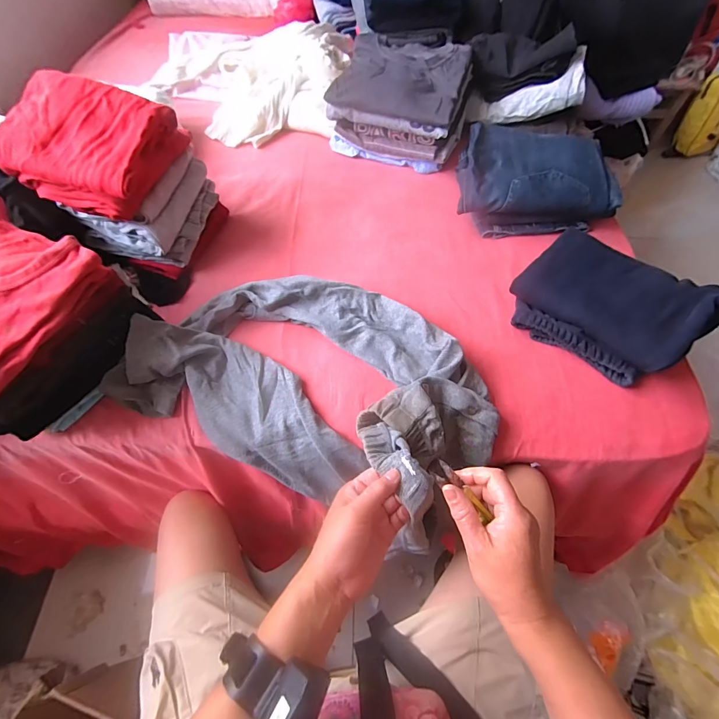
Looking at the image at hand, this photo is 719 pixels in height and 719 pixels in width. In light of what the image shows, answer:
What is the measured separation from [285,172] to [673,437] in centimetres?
86.1

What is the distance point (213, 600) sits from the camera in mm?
470

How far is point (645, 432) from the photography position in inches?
20.32

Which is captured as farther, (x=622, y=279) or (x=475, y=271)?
(x=475, y=271)

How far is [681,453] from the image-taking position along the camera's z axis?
1.679ft

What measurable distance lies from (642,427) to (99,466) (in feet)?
2.672

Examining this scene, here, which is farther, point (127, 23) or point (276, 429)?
point (127, 23)

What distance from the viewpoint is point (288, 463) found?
0.523m

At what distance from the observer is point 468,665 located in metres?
0.403

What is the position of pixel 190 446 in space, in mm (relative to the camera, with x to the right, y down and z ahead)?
(-245, 126, 528)

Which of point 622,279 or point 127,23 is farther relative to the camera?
point 127,23

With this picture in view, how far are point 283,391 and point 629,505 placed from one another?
59.1 cm

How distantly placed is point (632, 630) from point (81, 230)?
51.74 inches

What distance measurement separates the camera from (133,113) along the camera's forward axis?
53.0 cm

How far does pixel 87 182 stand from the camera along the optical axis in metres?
0.503

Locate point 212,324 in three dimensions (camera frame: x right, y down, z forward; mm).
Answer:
(-237, -56, 587)

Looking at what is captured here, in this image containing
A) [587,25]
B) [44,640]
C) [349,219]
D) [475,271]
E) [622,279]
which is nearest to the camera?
[622,279]

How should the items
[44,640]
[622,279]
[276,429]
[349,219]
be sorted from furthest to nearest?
[44,640]
[349,219]
[622,279]
[276,429]

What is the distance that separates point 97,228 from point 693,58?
2430mm

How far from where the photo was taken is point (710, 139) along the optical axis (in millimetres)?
1696

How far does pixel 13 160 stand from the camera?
0.502 m

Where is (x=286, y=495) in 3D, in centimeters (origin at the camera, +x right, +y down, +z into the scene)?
(-12.2, 22.8, 61.4)

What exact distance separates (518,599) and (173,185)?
73.8 centimetres
